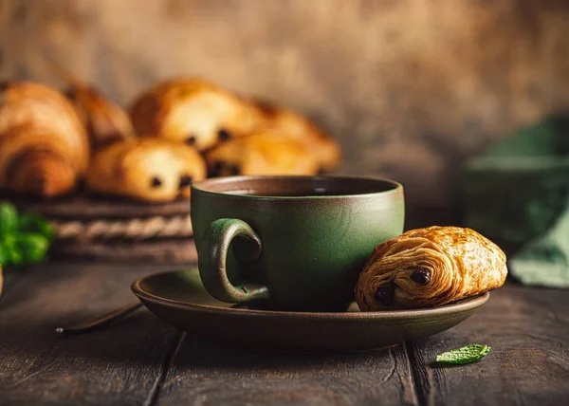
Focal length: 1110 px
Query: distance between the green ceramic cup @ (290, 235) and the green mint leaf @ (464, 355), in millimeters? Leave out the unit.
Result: 95
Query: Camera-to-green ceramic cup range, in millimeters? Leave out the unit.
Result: 498
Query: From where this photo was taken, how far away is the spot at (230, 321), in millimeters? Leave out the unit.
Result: 472
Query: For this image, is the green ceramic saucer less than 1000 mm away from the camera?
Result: Yes.
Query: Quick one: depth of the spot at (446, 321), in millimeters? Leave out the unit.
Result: 483
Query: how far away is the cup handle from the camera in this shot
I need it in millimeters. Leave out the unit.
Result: 477
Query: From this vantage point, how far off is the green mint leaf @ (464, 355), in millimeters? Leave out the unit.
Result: 500
